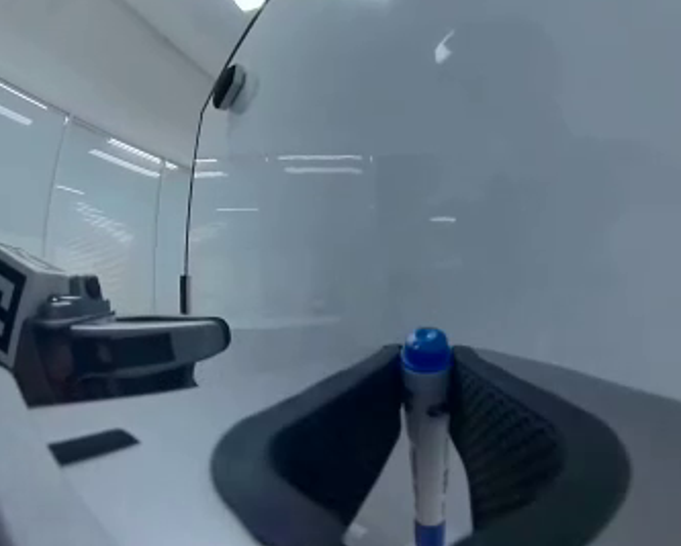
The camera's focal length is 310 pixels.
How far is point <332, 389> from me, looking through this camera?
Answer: Roughly 87 millimetres.
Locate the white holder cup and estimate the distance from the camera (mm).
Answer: I don't see a white holder cup.
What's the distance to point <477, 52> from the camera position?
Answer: Around 141 millimetres.
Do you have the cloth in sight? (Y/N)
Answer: N
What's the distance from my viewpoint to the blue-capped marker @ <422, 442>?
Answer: Close to 118 millimetres.
